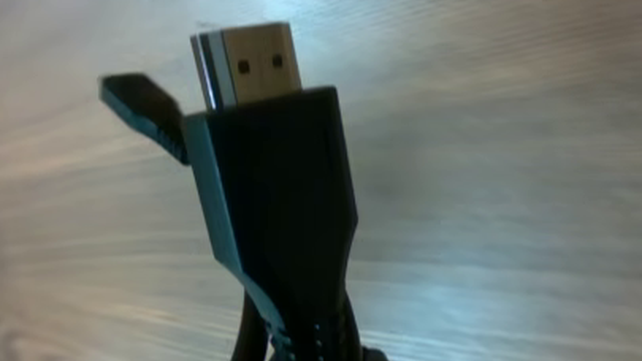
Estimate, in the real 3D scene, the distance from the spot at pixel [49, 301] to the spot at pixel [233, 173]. 61.6 cm
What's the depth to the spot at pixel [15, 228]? 58.2 cm
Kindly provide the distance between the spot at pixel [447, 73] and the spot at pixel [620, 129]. 7.3 cm
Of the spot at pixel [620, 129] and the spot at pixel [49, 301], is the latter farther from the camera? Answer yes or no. yes
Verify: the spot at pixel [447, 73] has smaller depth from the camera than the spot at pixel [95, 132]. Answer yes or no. yes
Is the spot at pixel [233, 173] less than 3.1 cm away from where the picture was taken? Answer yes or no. no
